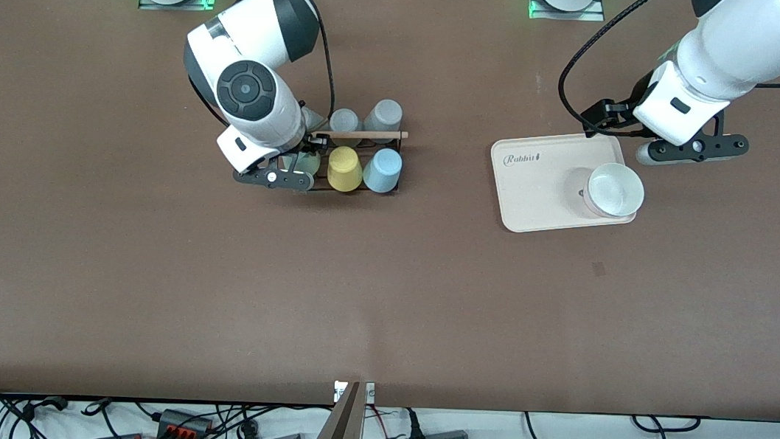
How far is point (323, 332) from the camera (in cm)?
100.3
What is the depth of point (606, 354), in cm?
99.1
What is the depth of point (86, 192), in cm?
110.6
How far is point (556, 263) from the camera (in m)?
1.050
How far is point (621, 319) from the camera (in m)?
1.013
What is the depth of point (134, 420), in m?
0.956
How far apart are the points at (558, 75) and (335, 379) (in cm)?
88.2
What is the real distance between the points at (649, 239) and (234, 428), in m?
0.962
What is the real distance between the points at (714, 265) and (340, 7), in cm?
106.4
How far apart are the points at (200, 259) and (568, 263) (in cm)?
80.3
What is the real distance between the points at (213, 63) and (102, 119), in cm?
74.5
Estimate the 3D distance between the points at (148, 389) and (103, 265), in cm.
28.2
